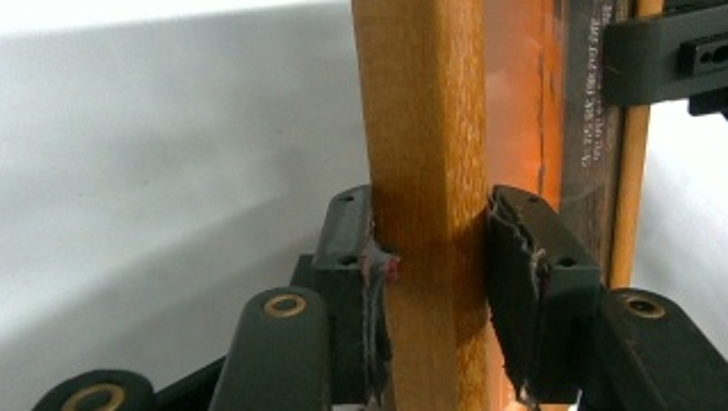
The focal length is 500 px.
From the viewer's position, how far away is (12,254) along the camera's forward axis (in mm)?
117

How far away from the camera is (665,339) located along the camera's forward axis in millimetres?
62

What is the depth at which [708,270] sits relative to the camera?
0.293m

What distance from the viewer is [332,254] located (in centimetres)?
7.8

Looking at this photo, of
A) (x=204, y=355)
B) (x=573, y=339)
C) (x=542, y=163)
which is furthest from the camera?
(x=542, y=163)

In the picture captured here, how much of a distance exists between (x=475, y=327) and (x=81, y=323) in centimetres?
9.1

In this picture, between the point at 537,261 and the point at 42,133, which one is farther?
the point at 42,133

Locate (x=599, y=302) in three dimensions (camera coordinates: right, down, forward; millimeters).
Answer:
(35, 14, 71)

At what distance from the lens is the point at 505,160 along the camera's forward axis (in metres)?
0.139

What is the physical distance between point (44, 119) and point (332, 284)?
0.348ft

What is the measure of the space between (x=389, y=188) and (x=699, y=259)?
29.1cm

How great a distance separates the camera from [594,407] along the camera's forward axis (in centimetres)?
7.1

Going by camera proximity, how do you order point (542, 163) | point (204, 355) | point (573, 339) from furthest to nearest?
point (542, 163) > point (204, 355) > point (573, 339)

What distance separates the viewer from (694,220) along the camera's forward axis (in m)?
0.314

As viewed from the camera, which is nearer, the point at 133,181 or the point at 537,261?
the point at 537,261

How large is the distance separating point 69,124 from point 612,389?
143mm

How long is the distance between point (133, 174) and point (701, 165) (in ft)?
1.269

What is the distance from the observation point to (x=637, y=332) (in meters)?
0.063

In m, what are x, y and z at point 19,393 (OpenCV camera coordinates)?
(-0.072, 0.040, 0.106)

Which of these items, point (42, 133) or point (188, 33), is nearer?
point (42, 133)

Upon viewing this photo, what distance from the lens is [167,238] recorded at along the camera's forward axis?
0.448ft

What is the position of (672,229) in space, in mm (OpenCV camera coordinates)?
(191, 15, 295)

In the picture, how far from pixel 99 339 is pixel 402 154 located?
0.281ft
